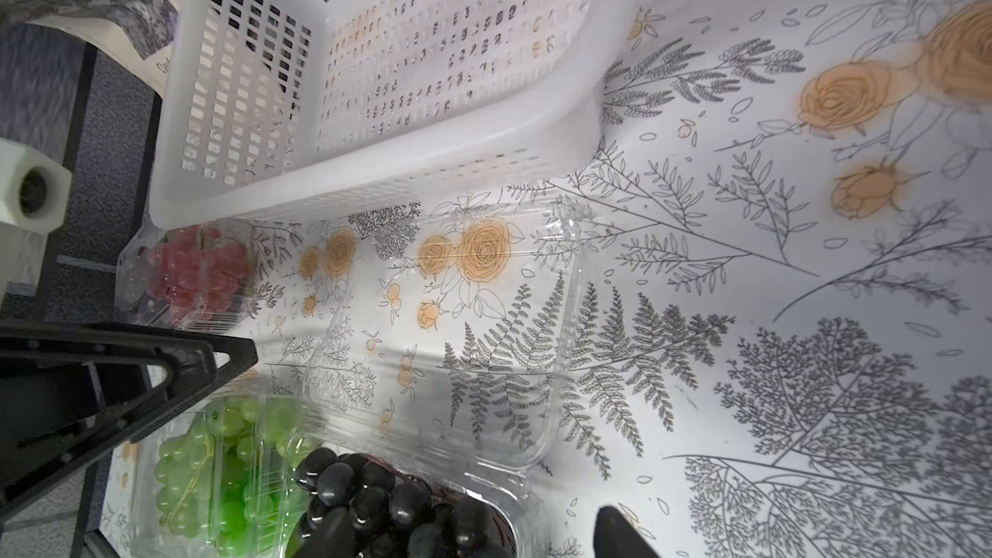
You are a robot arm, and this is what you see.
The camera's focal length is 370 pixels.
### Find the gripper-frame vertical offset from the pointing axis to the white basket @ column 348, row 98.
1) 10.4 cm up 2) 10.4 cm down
1) 10.4 cm up

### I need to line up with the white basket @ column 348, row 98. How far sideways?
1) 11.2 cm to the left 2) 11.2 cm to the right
1) 11.2 cm to the left

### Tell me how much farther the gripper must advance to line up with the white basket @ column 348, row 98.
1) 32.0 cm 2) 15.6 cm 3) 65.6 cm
1) 32.0 cm

